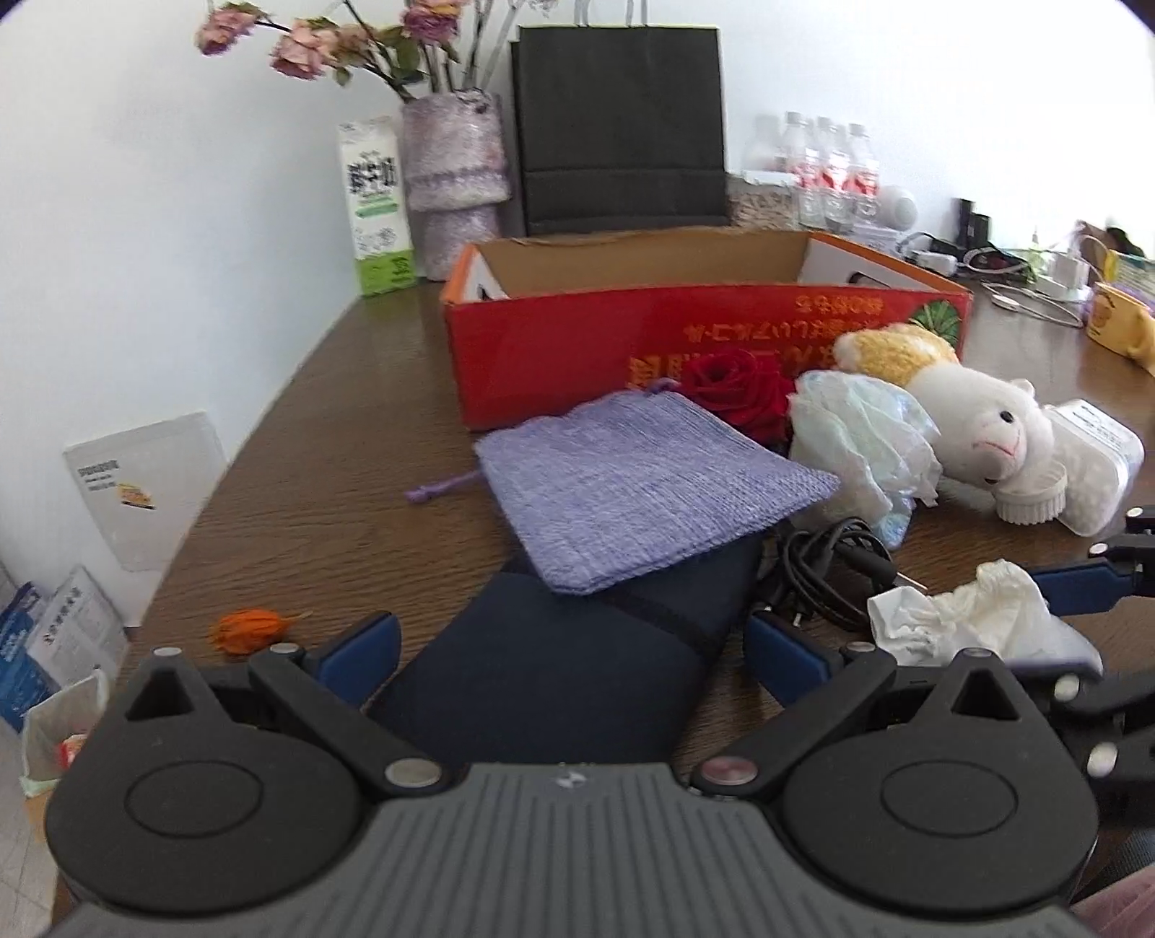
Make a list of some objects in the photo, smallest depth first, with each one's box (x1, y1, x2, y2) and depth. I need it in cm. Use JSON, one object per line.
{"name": "black coiled cable", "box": [758, 517, 898, 632], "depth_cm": 15.0}
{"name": "crumpled plastic wrapper", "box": [790, 370, 942, 549], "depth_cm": 16.0}
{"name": "orange flower", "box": [211, 609, 303, 655], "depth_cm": 16.0}
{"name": "white plush bear", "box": [834, 324, 1055, 488], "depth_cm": 16.3}
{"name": "purple cloth pouch", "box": [475, 391, 839, 595], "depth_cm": 17.4}
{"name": "red rose", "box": [679, 349, 795, 446], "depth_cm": 21.5}
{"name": "red cardboard box", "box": [443, 228, 972, 430], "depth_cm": 24.9}
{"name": "marbled vase", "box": [401, 90, 512, 281], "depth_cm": 53.6}
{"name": "black paper bag", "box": [512, 27, 729, 234], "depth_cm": 55.1}
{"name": "white plastic bottle", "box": [780, 112, 824, 228], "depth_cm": 63.6}
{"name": "white plastic bottle", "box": [817, 117, 854, 234], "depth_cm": 64.6}
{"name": "white plastic bottle", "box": [848, 123, 879, 221], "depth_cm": 66.0}

